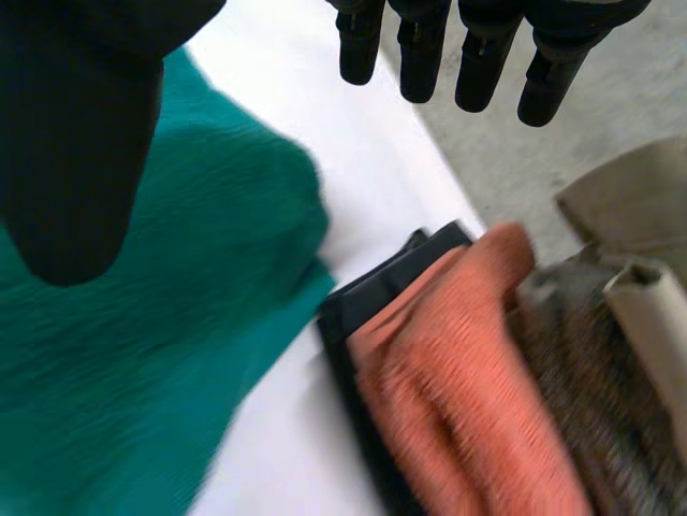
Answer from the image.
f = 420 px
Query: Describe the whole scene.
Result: Black robotic fingers reach in from the top of the view above a white surface. A teal cloth is spread on the left, and at the lower right there is a dark-edged container or stack with coral, dark brown and beige fabrics. A grey, concrete-like floor is visible in the upper right.
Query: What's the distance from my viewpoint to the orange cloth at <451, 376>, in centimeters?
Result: ~14 cm
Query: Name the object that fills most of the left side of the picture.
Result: It is a piece of teal green cloth.
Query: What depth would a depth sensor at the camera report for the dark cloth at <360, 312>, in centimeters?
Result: ~21 cm
